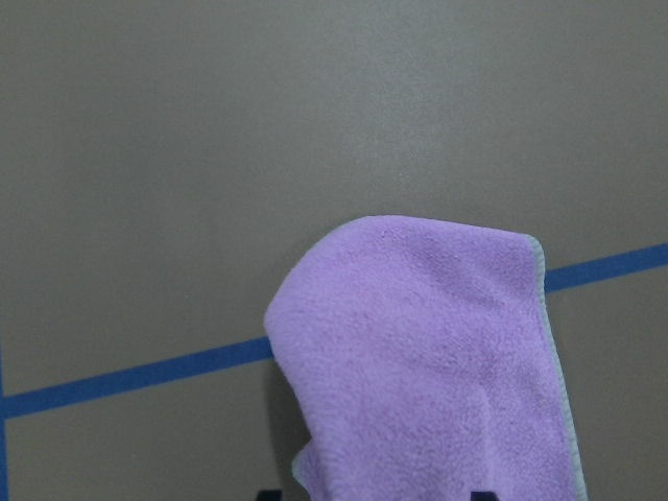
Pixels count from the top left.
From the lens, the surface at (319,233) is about 23.4 centimetres away.
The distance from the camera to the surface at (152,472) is 21.0 centimetres.
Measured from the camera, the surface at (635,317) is 22.0 centimetres away.
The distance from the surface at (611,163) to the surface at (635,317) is 7.6 centimetres.
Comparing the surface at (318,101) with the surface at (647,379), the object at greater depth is the surface at (318,101).
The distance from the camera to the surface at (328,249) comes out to 20.7 centimetres.
